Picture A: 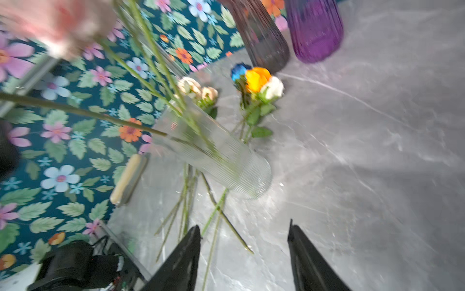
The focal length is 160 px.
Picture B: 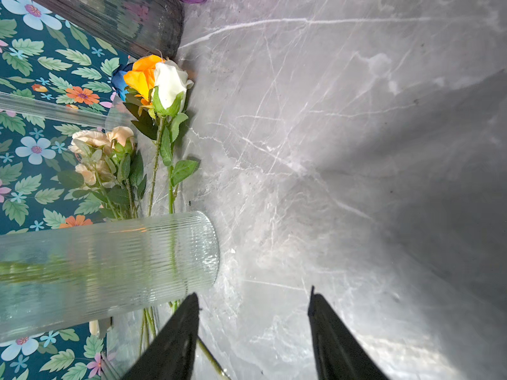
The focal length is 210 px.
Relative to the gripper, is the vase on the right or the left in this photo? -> left
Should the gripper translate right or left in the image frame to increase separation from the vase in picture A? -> left
